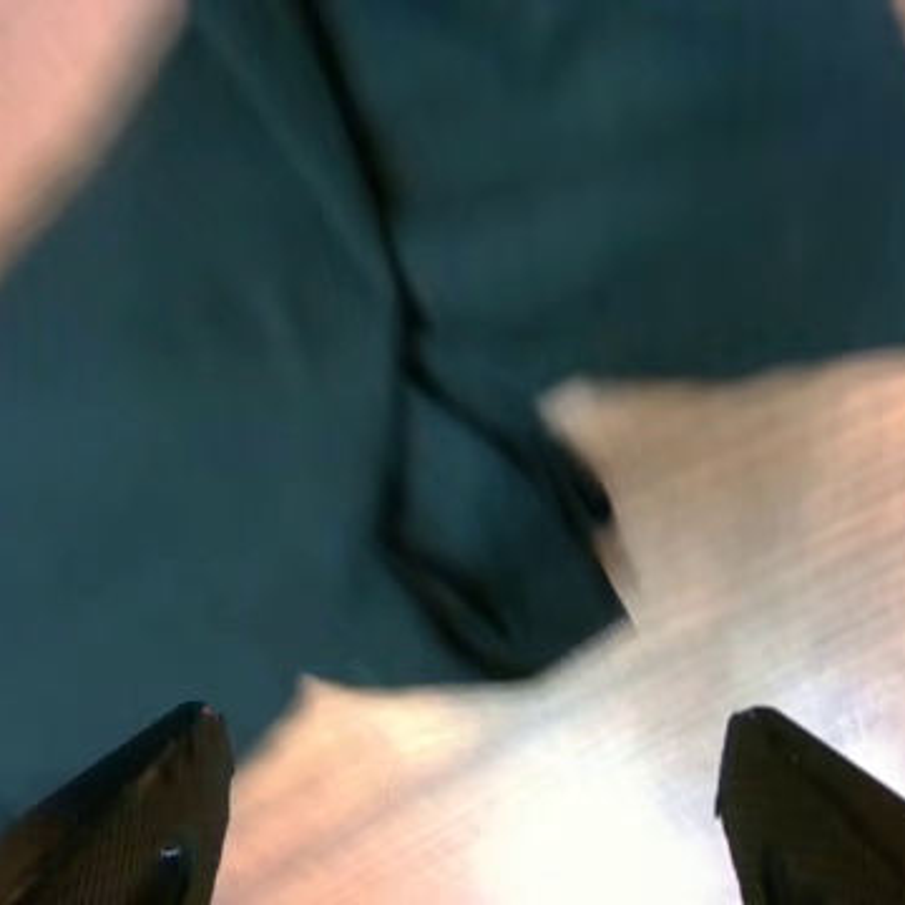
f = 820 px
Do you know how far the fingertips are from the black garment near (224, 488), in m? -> 0.185 meters
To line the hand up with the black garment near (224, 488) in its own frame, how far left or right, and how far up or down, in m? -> 0.080 meters left and 0.049 meters down
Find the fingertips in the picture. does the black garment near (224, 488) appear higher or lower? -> higher
